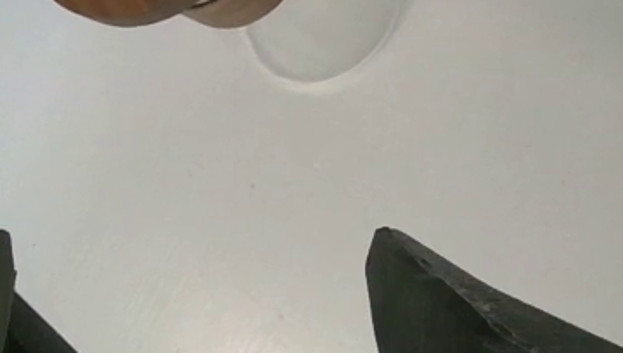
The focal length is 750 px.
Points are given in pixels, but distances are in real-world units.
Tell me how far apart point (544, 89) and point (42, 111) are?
28.2 cm

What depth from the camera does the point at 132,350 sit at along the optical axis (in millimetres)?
391

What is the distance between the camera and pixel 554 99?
0.32m

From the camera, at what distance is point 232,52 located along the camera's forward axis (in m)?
0.38

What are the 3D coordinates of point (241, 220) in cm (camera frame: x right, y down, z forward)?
(-3.6, 2.2, 37.0)

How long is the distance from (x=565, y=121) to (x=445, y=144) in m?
0.05

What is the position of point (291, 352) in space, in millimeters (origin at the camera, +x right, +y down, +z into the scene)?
(-11, 82, 353)

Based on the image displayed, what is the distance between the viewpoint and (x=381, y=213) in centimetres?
34.1

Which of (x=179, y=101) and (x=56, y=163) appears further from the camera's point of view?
(x=56, y=163)

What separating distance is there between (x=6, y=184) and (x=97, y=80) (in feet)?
0.31

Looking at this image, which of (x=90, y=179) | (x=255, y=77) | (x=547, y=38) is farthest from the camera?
(x=90, y=179)

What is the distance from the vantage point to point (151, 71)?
403 millimetres

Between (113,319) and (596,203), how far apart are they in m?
0.24

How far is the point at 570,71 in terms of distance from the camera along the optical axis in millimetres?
314

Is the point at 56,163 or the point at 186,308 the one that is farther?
the point at 56,163

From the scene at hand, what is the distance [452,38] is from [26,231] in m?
0.27

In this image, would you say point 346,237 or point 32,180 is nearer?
point 346,237

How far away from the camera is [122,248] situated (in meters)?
0.40

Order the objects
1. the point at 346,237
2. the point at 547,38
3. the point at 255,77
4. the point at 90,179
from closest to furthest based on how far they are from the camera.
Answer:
the point at 547,38
the point at 346,237
the point at 255,77
the point at 90,179

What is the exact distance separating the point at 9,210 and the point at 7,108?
65 mm

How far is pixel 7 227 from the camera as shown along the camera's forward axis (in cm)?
44.0

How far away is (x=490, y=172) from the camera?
1.060 ft

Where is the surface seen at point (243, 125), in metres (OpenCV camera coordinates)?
(-0.036, -0.026, 0.376)
